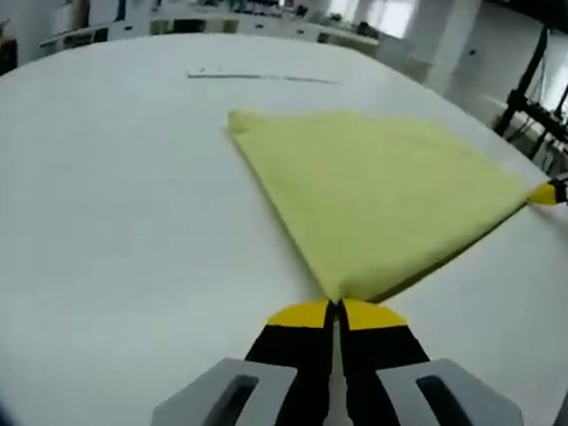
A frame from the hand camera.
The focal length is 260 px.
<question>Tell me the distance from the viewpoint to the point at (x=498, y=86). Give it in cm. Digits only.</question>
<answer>287.3</answer>
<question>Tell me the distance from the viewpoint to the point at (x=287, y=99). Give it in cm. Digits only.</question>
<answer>33.2</answer>
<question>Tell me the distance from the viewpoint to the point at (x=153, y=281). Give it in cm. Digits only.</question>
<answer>12.3</answer>
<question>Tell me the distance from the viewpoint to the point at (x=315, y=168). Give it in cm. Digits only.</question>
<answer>20.5</answer>
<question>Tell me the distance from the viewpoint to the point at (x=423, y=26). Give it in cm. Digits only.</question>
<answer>305.3</answer>
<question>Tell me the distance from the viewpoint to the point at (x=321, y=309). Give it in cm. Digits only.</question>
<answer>10.1</answer>
